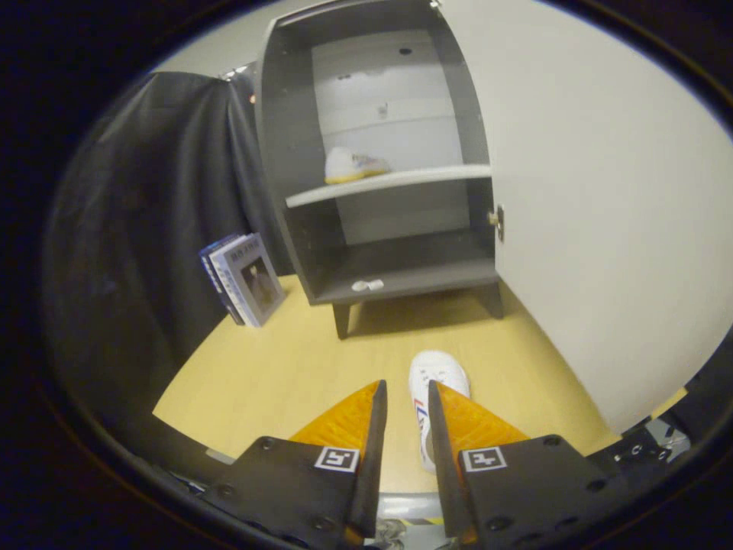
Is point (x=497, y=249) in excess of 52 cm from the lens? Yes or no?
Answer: no
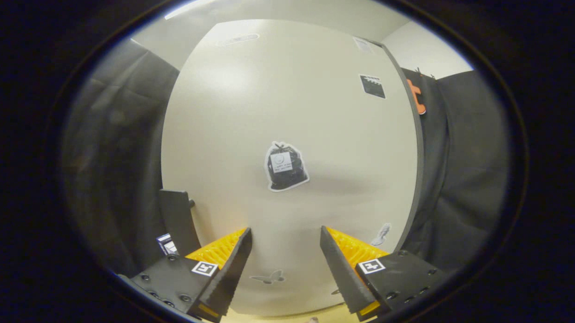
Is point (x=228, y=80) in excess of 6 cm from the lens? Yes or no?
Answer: yes
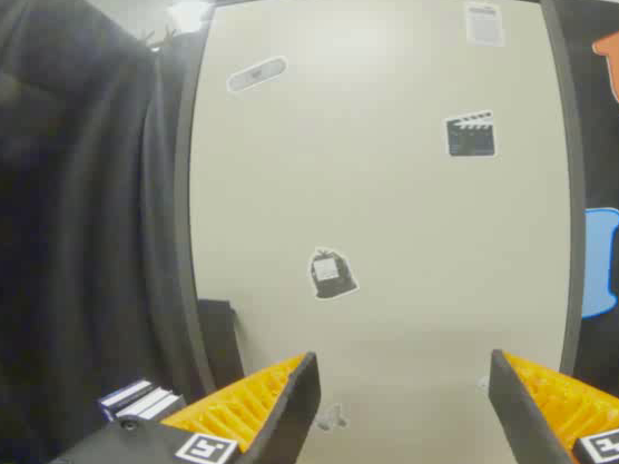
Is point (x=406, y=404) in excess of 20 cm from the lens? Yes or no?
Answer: yes
